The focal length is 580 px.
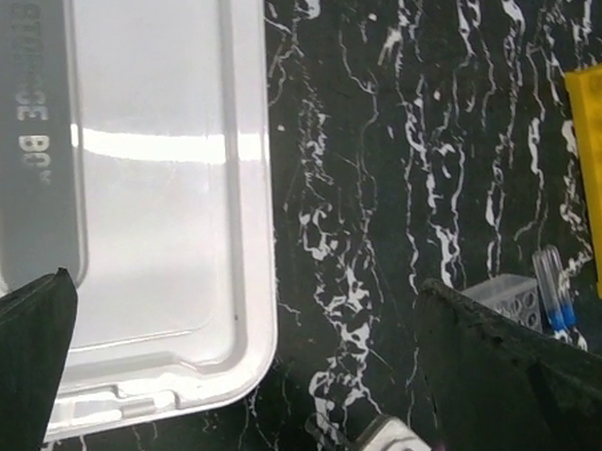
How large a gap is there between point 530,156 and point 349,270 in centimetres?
22.6

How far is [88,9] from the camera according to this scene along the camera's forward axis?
0.227m

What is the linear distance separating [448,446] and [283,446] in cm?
36.4

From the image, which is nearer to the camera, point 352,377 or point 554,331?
point 352,377

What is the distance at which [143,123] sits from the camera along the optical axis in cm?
24.2

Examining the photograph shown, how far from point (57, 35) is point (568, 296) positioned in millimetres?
552

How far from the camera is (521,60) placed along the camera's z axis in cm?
55.7

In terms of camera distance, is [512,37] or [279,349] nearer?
[279,349]

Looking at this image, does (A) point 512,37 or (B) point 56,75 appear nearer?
(B) point 56,75

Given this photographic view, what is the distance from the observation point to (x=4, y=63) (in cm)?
21.4

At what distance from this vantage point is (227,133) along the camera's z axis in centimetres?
26.3

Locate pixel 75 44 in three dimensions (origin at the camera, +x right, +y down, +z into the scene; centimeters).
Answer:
(-9.2, -7.4, 22.6)

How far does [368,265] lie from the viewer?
49.1 cm

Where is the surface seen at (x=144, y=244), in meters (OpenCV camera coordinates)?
(-0.068, 0.008, 0.246)

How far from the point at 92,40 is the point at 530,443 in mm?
214

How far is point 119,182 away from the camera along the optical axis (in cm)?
23.9

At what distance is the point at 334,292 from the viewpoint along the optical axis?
0.477 meters

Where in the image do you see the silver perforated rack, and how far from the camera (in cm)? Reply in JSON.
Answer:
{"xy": [508, 296], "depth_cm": 52.1}
